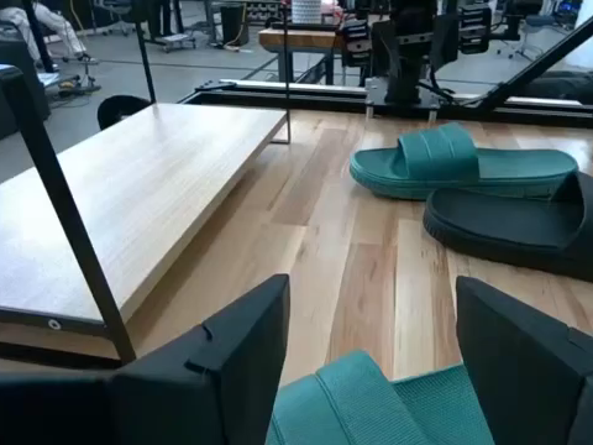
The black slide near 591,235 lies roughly 28.7 centimetres from the fingertips.
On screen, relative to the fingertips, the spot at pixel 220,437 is lower.
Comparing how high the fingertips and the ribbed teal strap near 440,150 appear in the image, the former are lower.
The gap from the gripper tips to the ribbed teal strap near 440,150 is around 36.6 centimetres.
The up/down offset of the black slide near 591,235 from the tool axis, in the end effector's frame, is 6.2 centimetres down.
